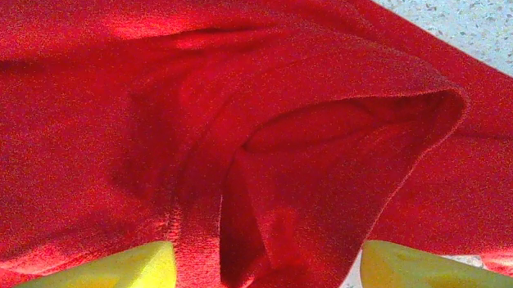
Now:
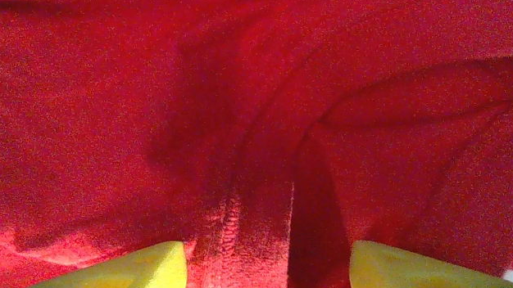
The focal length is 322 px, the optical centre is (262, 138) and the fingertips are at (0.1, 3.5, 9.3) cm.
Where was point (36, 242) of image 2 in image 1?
[9, 254]
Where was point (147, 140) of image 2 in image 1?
[107, 165]
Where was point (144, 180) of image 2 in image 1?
[105, 197]
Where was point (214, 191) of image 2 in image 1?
[161, 202]
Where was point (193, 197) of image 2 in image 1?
[144, 208]
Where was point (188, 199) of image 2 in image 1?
[140, 210]
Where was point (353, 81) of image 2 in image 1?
[265, 114]
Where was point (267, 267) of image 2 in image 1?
[204, 260]
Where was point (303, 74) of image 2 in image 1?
[228, 110]
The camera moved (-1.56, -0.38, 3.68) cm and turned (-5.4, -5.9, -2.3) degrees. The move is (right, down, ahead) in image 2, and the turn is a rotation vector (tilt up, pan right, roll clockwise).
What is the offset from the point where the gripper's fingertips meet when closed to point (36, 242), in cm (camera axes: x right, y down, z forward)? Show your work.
Same point in image 1: (9, 254)
Lens distortion: small
With the camera's turn undone = (9, 254) rotated by (5.4, 5.9, 2.3) degrees = (61, 205)
Parallax in y = 205 - 242 = -37 px
Pixels from centre = 205 - 138 = 67 px
Depth = (focal length · move down - pixels from centre · move ahead) / parallax = (322 · (-0.38) - 67 · 3.68) / (-37) = (-122.36 - 246.56) / (-37) = -368.92 / (-37) = 10.0 cm
Right of the camera = (x - centre x) · depth / focal length = (36 - 262) · 10.0 / 322 = -7.0 cm
Down from the camera = (y - centre y) · depth / focal length = (242 - 138) · 10.0 / 322 = 3.2 cm
From the fingertips = (right, down, depth) - fingertips = (-7.0, 3.2, 10.0) - (0.1, 3.5, 9.3) = (-7.1, -0.3, 0.7) cm
Between the fingers? no
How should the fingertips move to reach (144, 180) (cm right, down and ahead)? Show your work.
Same point in image 1: (105, 197)
Lens distortion: small
With the camera's turn undone = (105, 197) rotated by (5.4, 5.9, 2.3) degrees = (144, 159)
Parallax in y = 159 - 180 = -21 px
Pixels from centre = 159 - 138 = 21 px
Depth = (focal length · move down - pixels from centre · move ahead) / parallax = (322 · (-0.38) - 21 · 3.68) / (-21) = (-122.36 - 77.28) / (-21) = -199.64 / (-21) = 9.5 cm
Right of the camera = (x - centre x) · depth / focal length = (144 - 262) · 9.5 / 322 = -3.5 cm
Down from the camera = (y - centre y) · depth / focal length = (180 - 138) · 9.5 / 322 = 1.2 cm
From the fingertips = (right, down, depth) - fingertips = (-3.5, 1.2, 9.5) - (0.1, 3.5, 9.3) = (-3.6, -2.3, 0.2) cm
Between the fingers? no
